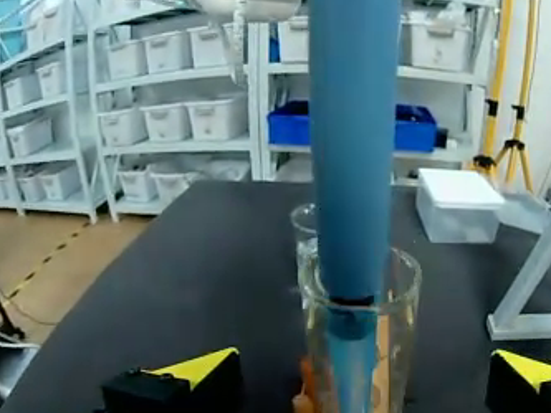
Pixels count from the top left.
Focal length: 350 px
Point x=136, y=294 or point x=124, y=75: which one is farther away from the camera?
=> point x=124, y=75
Range to point x=518, y=23?
=> 158 cm
I want to know how far point x=224, y=78 is from the camera.
=> 226 cm
Compare the depth of point x=194, y=268 and point x=409, y=83. Which is farther?
=> point x=409, y=83
the depth at point x=440, y=271?
=> 38 cm
How far from point x=409, y=83 is point x=518, y=23?
=> 85 cm
